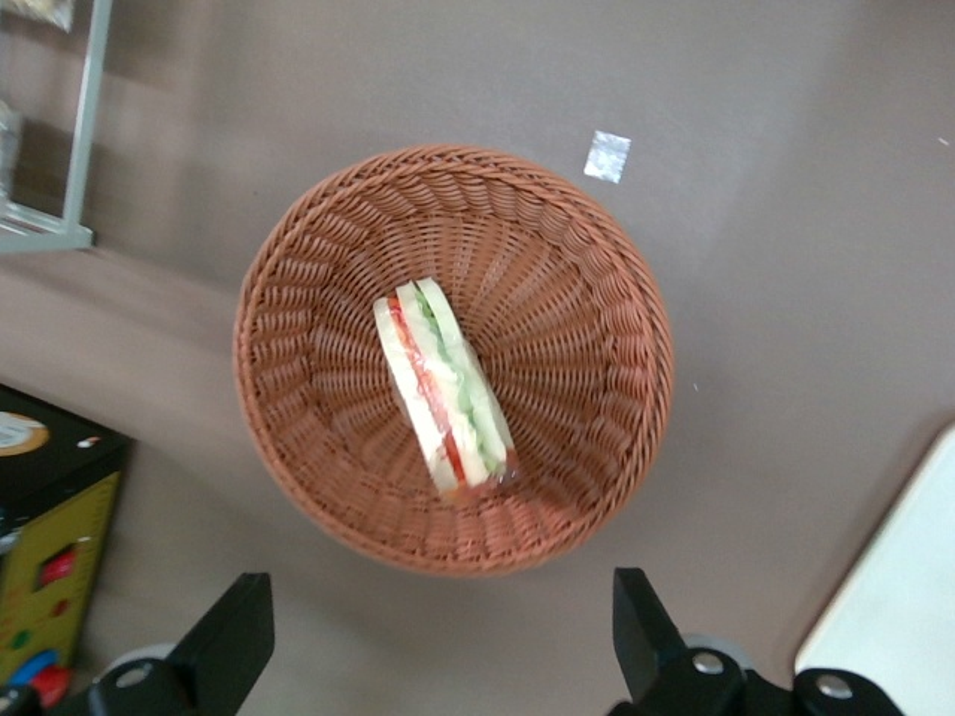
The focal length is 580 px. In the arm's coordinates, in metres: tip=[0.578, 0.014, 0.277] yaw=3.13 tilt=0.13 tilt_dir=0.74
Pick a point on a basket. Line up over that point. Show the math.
Basket: at (597, 299)
Where the gripper would land: (497, 346)
Offset right in the picture ~ 0.071 m
Offset up in the picture ~ 0.035 m
Picture right, in the arm's axes = (cos(yaw), sin(yaw)) = (cos(3.13), sin(3.13)) = (-1.000, 0.012)
Picture up, in the arm's axes = (-sin(yaw), cos(yaw)) = (-0.012, -1.000)
Move = offset right * picture right + offset up * picture up = 0.071 * (-1.000, 0.012) + 0.035 * (-0.012, -1.000) = (-0.071, -0.034) m
Target = tip + move = (0.578, 0.014) + (-0.071, -0.034) = (0.507, -0.020) m
Distance to move = sqrt((-0.071)**2 + (-0.034)**2) = 0.079 m
Lined up before the move (within 0.02 m)? 0.079 >= 0.02, so no
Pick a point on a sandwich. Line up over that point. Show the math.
Sandwich: at (443, 391)
Where the gripper would land: (497, 346)
Offset right in the picture ~ -0.027 m
Offset up in the picture ~ -0.011 m
Picture right, in the arm's axes = (cos(yaw), sin(yaw)) = (cos(3.13), sin(3.13)) = (-1.000, 0.012)
Picture up, in the arm's axes = (-sin(yaw), cos(yaw)) = (-0.012, -1.000)
Move = offset right * picture right + offset up * picture up = -0.027 * (-1.000, 0.012) + (-0.011) * (-0.012, -1.000) = (0.027, 0.011) m
Target = tip + move = (0.578, 0.014) + (0.027, 0.011) = (0.605, 0.025) m
Distance to move = sqrt(0.027**2 + 0.011**2) = 0.029 m
Lined up before the move (within 0.02 m)? 0.029 >= 0.02, so no
